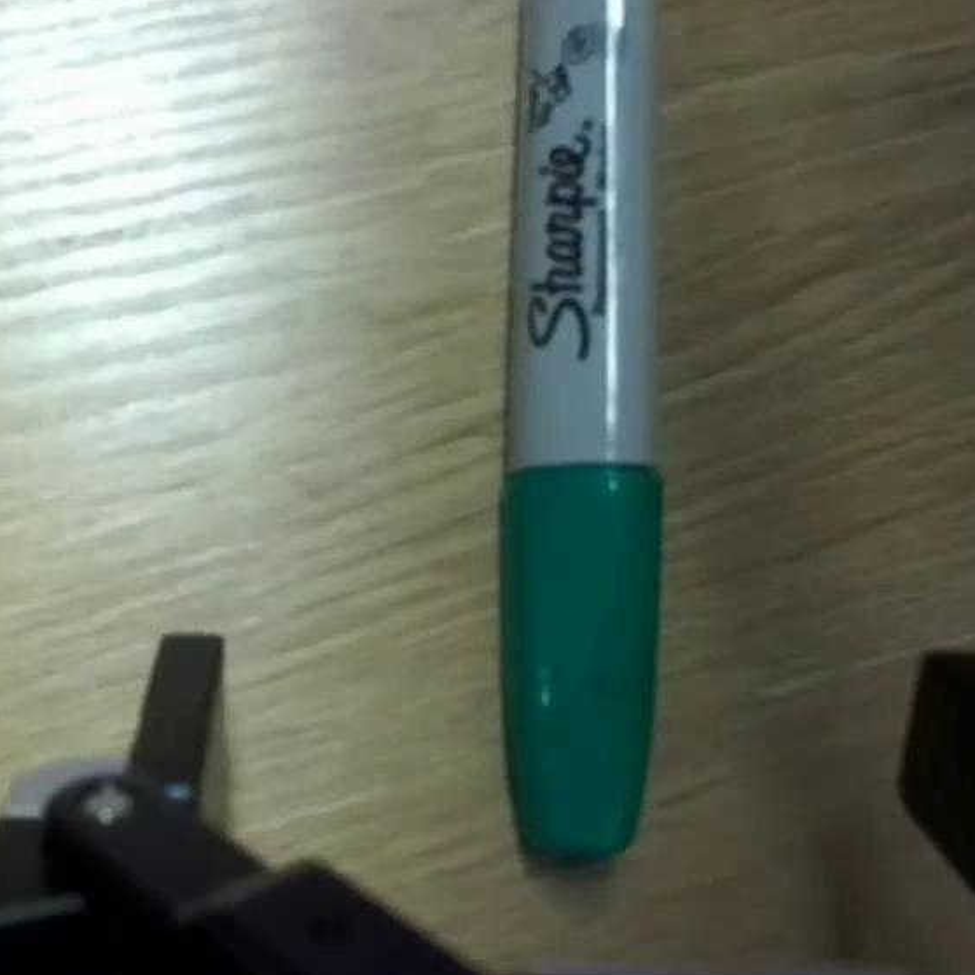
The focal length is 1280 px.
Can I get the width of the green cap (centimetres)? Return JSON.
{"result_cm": 2.0}

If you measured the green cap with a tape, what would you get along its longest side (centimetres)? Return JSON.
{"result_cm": 5.3}

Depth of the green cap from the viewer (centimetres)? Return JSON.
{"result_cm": 17.0}

